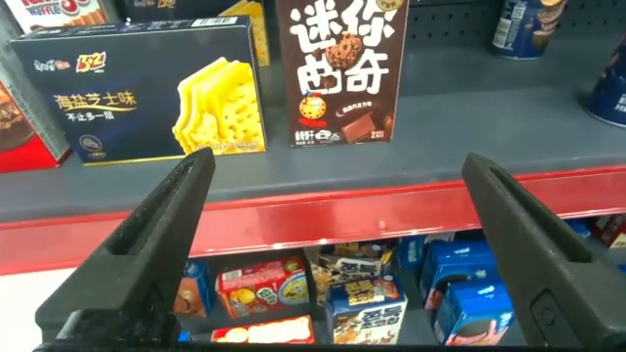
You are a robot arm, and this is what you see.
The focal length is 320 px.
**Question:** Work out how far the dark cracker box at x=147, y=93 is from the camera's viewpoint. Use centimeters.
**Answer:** 23.7 cm

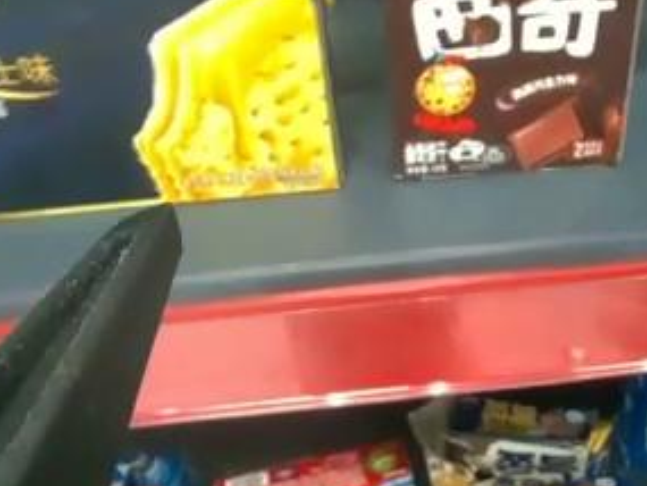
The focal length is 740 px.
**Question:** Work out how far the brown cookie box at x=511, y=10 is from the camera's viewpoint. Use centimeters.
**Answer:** 25.0 cm

